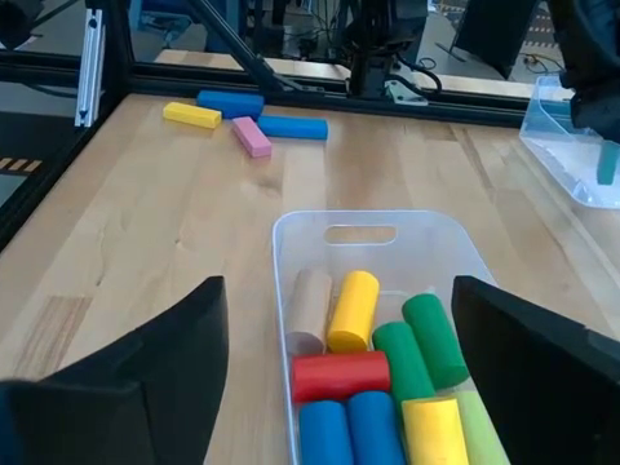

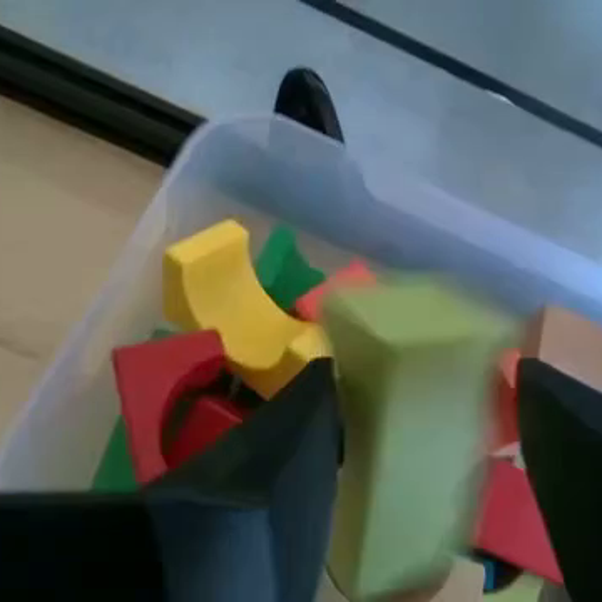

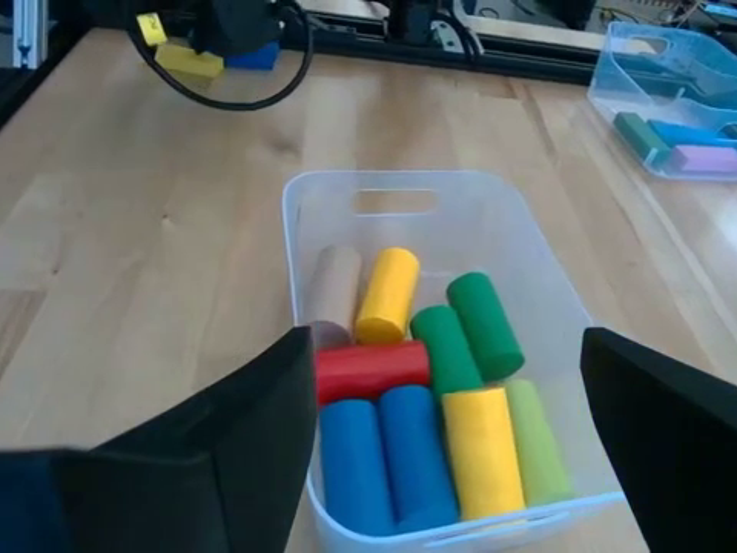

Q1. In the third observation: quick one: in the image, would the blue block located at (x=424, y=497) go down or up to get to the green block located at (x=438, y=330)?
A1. Up

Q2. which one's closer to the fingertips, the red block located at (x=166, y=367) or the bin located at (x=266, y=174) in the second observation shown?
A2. The red block

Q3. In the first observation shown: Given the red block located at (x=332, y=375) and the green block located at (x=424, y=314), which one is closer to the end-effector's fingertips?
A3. The red block

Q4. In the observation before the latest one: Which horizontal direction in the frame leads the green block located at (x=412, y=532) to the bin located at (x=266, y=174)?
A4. Left

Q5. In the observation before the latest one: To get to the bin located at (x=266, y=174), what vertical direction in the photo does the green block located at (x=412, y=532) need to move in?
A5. Up

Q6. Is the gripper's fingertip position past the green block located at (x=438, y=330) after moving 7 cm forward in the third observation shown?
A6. No

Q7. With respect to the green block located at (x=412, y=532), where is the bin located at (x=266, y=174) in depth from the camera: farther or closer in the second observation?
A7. Farther

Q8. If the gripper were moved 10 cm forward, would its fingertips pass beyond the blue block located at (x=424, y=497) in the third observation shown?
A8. Yes

